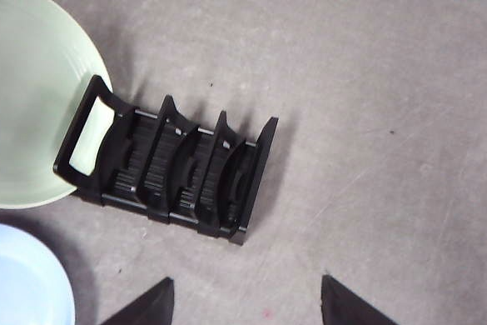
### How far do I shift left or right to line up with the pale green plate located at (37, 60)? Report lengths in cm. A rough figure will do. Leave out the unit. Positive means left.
+21

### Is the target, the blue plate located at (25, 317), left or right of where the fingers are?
left

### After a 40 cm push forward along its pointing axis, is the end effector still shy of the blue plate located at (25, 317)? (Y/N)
N.

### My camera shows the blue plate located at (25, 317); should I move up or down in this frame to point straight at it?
down

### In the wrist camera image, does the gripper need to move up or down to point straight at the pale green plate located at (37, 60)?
up

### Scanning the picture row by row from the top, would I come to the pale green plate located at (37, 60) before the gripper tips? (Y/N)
Y.

